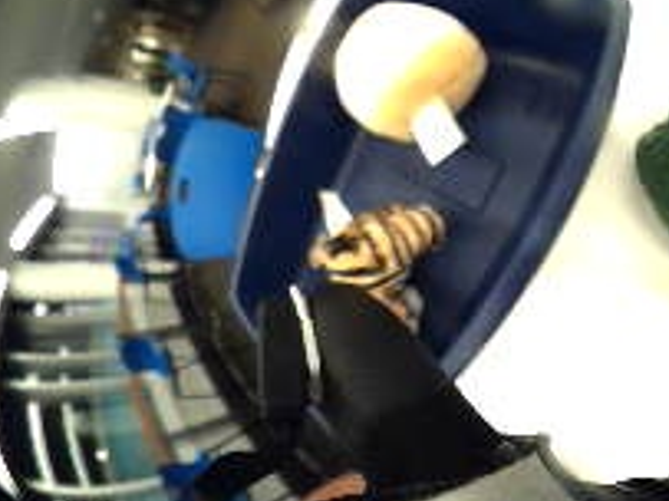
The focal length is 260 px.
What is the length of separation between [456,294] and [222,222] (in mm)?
637

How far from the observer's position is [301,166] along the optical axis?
0.27 meters

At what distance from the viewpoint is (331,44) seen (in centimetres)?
20.0

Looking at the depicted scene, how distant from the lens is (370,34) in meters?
0.14

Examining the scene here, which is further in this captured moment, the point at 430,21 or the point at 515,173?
the point at 515,173

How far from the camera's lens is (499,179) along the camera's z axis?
188 mm

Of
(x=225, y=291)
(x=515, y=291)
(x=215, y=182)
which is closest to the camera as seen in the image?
(x=515, y=291)

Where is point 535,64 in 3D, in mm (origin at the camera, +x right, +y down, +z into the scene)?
(183, -158, 147)

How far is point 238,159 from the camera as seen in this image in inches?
26.85

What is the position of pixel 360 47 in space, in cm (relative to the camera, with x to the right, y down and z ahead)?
(1.8, -14.5, 14.6)

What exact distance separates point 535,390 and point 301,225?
12.10 inches

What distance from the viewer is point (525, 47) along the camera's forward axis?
0.14 m

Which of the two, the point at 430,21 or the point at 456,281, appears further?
the point at 456,281

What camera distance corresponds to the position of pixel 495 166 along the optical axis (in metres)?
0.19

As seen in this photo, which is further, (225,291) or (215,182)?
(225,291)

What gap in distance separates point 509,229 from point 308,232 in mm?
224

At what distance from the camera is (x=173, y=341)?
2.12 m

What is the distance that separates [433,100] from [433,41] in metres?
0.04

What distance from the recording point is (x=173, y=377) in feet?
5.00

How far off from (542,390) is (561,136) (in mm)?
228

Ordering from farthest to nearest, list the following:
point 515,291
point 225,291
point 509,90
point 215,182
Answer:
point 225,291 → point 215,182 → point 509,90 → point 515,291

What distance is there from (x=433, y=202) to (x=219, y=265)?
2.23 meters

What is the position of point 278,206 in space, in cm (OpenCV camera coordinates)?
(-6.3, -4.8, 28.0)
